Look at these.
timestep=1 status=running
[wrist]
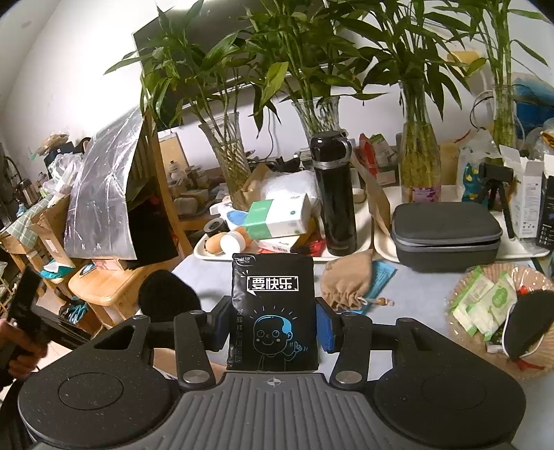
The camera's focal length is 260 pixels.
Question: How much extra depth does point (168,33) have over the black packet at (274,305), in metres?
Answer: 0.295 m

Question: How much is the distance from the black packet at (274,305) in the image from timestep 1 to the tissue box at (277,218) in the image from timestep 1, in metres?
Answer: 0.420 m

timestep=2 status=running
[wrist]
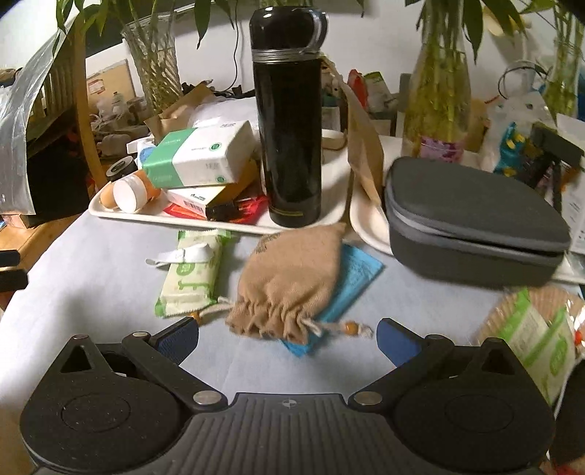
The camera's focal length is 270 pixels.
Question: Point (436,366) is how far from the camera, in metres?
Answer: 0.066 m

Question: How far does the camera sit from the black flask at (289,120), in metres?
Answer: 0.234 m

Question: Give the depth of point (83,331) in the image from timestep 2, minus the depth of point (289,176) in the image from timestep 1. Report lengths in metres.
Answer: -0.457 m

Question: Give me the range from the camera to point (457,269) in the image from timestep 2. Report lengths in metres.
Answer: 0.218 m

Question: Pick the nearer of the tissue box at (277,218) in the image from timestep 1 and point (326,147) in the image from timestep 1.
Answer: point (326,147) in the image from timestep 1

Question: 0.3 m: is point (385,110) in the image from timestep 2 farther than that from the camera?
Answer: yes

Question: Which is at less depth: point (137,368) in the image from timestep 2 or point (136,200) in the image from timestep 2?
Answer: point (137,368) in the image from timestep 2

